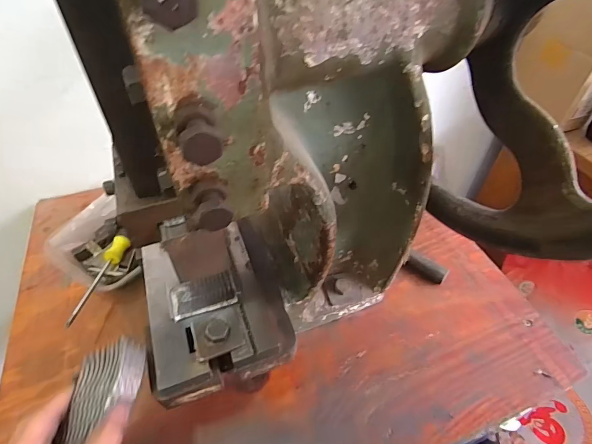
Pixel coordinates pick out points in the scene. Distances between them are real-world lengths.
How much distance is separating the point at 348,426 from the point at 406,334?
12.0 centimetres

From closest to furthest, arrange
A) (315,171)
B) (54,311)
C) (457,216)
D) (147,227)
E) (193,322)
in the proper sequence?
(147,227)
(315,171)
(193,322)
(457,216)
(54,311)

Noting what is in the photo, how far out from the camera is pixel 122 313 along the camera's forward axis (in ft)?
1.448

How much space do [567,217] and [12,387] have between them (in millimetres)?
530

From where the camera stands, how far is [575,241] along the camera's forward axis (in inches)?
10.03

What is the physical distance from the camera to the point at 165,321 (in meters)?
0.326

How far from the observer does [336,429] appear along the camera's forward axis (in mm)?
362

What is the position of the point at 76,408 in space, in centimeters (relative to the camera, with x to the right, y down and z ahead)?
(-16.3, 13.8, 27.4)

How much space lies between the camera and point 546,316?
744 mm

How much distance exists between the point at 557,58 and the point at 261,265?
726 millimetres

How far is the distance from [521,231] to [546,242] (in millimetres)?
22

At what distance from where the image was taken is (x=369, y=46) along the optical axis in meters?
0.224

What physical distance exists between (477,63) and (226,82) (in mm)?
240

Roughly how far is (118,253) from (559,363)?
0.532 metres

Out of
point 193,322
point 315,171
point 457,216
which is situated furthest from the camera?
point 457,216

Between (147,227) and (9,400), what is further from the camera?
(9,400)

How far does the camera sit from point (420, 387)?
386mm

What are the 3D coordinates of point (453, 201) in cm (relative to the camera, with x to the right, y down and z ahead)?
(16.2, -2.1, 37.0)

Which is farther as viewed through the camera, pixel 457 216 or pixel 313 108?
pixel 457 216

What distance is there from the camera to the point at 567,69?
667mm

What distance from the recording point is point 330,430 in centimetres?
36.2

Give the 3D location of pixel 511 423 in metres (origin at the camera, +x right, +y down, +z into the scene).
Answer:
(0.285, 0.266, 0.487)

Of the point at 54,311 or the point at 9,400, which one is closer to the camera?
the point at 9,400
